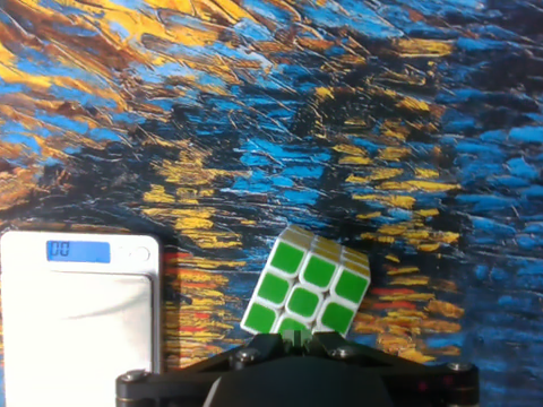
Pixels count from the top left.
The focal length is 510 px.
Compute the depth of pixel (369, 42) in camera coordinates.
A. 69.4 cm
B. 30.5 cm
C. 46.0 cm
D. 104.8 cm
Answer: B
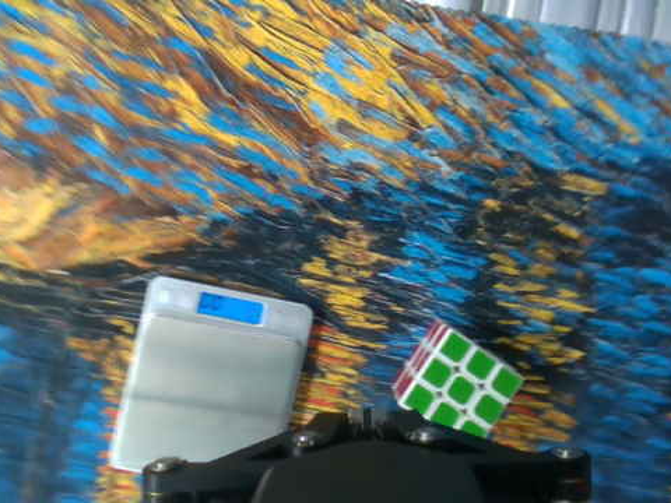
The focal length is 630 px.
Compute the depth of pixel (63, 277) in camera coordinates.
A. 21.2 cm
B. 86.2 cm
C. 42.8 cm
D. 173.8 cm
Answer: C
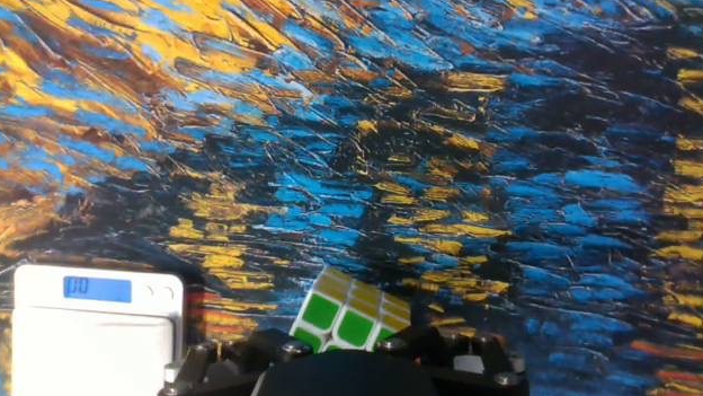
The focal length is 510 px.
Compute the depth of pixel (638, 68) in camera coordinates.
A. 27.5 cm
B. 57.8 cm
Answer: A
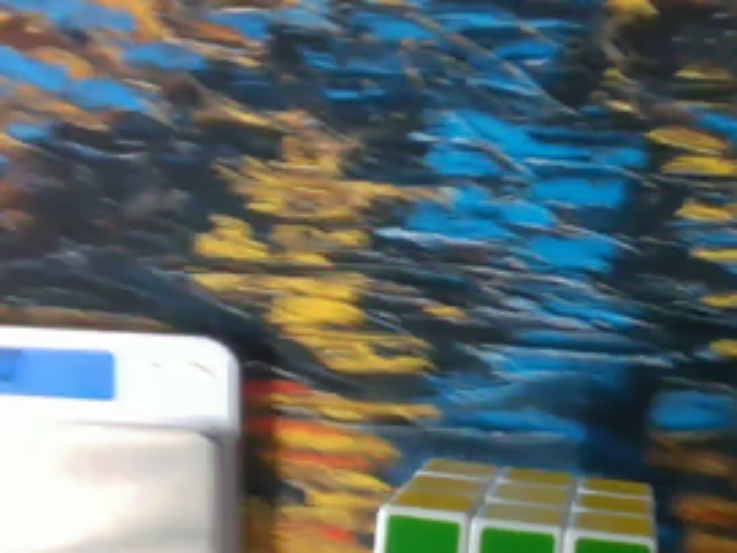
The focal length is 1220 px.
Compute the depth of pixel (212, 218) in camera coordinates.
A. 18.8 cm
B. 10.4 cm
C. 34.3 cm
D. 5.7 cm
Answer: C
